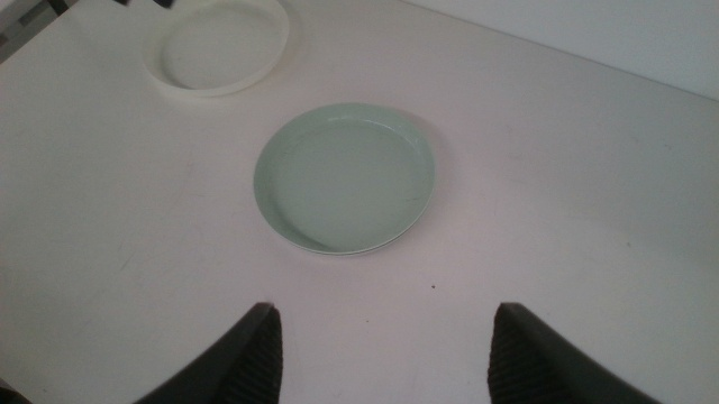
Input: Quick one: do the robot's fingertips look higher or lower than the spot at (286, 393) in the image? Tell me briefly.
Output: In the image, the robot's fingertips appear higher than the spot at (286, 393).
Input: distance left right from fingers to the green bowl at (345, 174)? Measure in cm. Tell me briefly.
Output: About 2.4 centimeters left, I think.
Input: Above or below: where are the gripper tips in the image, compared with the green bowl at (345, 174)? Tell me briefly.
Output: In the image, the gripper tips are below the green bowl at (345, 174).
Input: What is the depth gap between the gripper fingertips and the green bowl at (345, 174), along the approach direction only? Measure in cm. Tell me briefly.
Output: About 40.9 centimeters along the axis.
